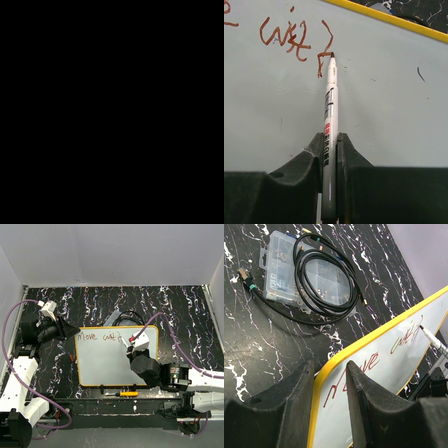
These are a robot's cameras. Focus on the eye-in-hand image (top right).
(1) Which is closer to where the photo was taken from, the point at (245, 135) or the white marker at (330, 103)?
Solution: white marker at (330, 103)
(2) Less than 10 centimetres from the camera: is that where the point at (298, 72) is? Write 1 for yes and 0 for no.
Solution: 0
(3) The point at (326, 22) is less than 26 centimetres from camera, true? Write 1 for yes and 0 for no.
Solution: 1
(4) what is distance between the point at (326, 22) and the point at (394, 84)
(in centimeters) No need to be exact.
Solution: 7
